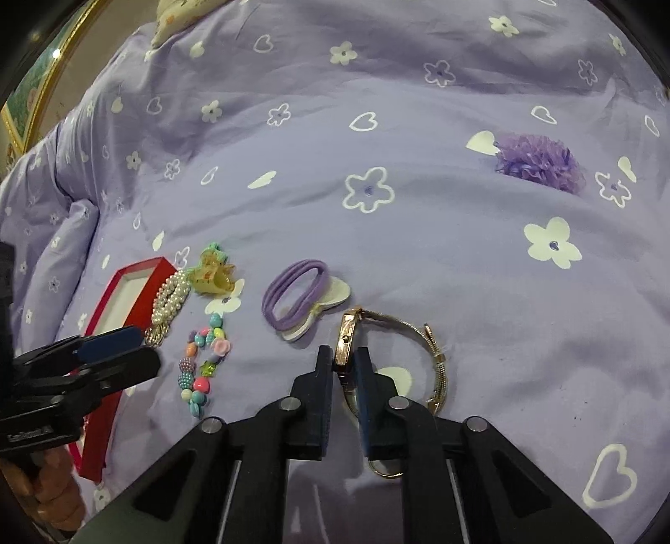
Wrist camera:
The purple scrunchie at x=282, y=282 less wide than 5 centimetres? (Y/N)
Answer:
Y
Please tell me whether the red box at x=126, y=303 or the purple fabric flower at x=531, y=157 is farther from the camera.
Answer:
The red box is the farther one.
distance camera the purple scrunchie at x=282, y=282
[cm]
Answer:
About 15.2 centimetres.
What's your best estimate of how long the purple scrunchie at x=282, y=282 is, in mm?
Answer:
Roughly 49 millimetres at its longest.
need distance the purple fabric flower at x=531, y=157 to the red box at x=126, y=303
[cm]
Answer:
Just about 51.1 centimetres.
